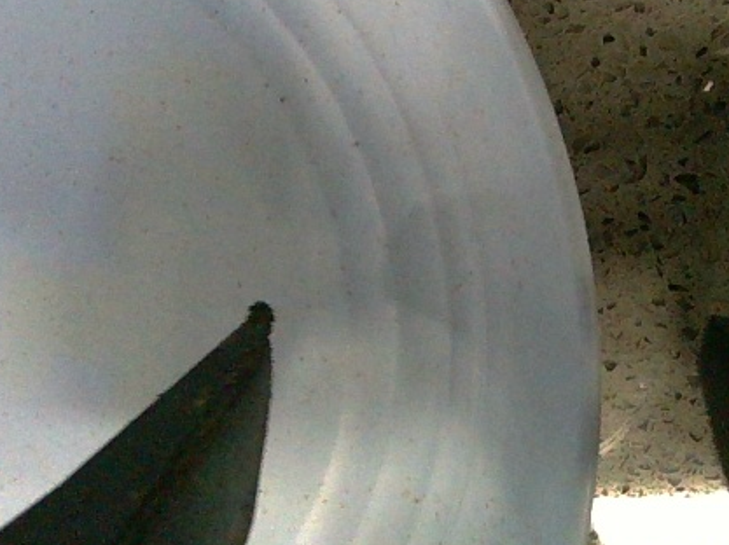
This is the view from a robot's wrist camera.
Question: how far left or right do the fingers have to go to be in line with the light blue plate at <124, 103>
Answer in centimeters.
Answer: left: 5.9 cm

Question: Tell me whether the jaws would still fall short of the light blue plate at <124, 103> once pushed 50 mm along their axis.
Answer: nope

